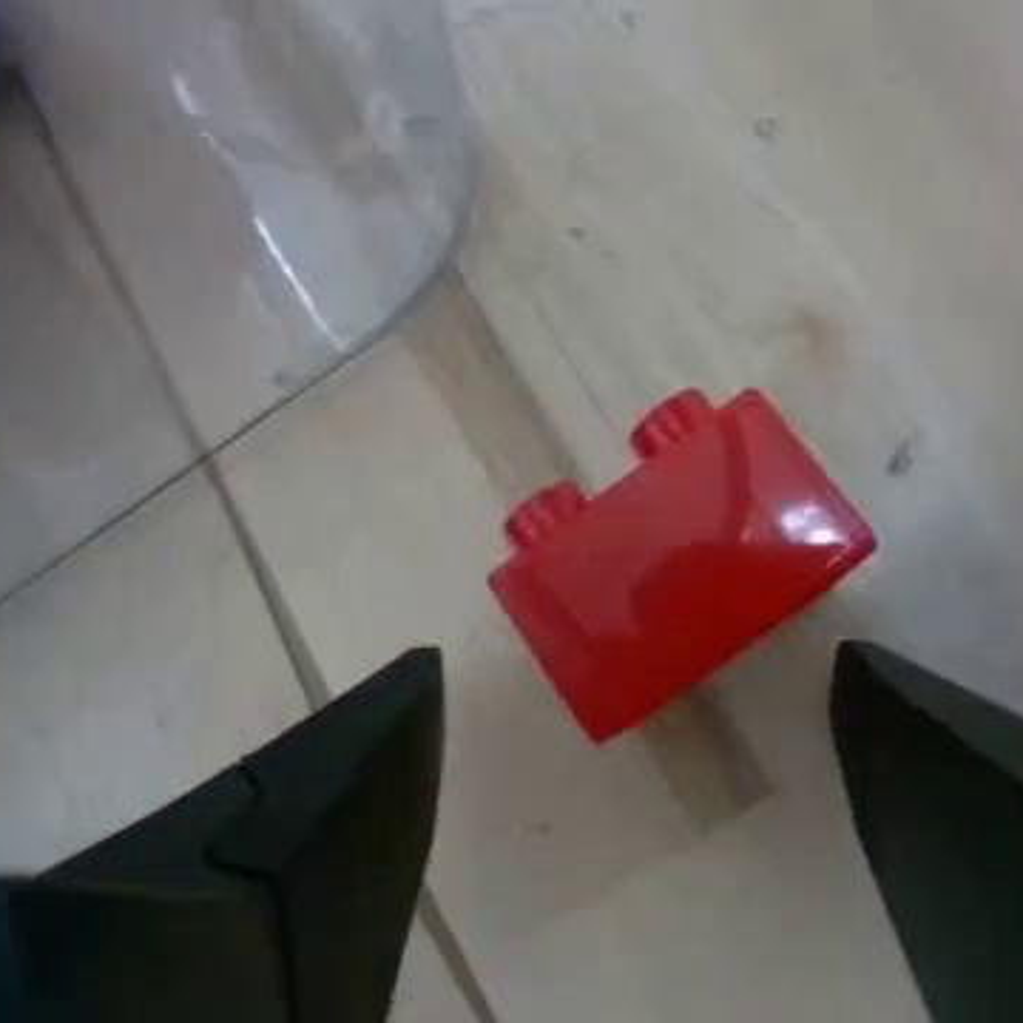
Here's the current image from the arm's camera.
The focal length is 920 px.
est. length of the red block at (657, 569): 31 millimetres
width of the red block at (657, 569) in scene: 19 millimetres
